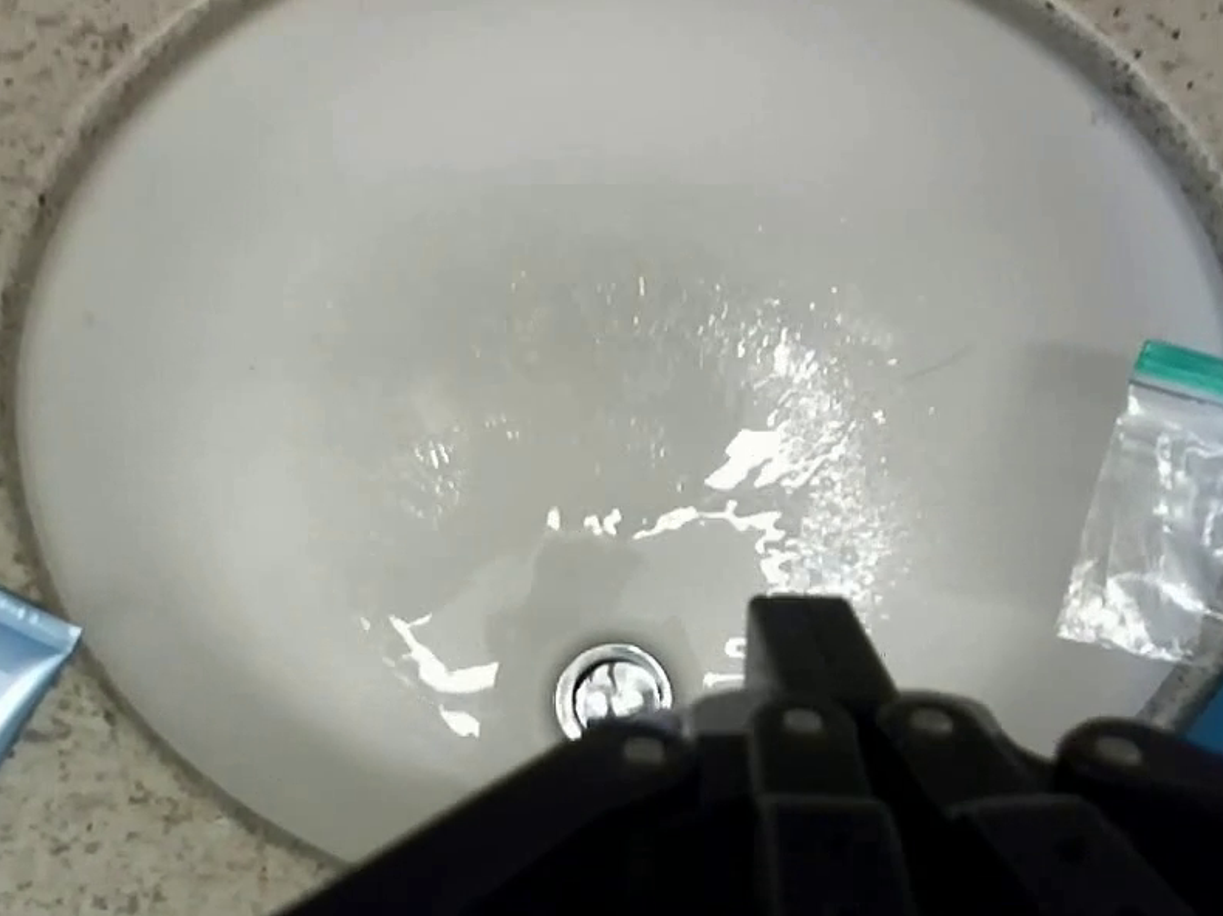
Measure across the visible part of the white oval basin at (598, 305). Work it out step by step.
True size: about 40.8 cm
Edge pixels: (23, 470), (1220, 279)
Size in pixels = sqrt((1220 - 23)^2 + (470 - 279)^2) = 1212 px
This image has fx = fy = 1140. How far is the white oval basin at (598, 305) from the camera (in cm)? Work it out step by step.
Distance = focal length * true size / size in pixels = 1140 * 40.8 / 1212 = 38.4 cm
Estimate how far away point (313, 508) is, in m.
0.371
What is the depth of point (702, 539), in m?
0.376
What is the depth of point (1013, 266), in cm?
38.8
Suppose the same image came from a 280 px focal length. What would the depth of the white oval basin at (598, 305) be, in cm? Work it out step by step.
Distance = focal length * true size / size in pixels = 280 * 40.8 / 1212 = 9.4 cm
